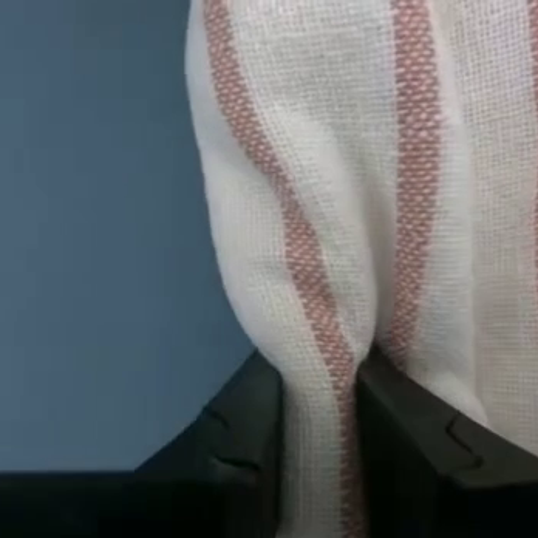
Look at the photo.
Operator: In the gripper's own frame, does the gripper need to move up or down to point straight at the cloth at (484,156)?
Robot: up
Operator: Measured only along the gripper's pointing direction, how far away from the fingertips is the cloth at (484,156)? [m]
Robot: 0.007m
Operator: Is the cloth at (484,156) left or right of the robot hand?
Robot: right
